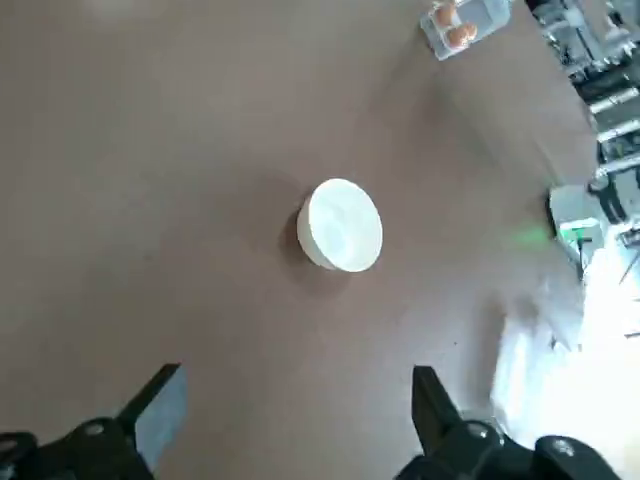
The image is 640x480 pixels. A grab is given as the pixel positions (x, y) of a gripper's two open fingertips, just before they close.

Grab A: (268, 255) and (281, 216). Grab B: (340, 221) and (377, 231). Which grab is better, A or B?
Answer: B

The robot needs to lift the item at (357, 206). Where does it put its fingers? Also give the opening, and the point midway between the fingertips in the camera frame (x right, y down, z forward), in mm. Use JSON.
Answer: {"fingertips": [[341, 253], [350, 286]], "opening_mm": 44, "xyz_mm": [31, 31, 500]}

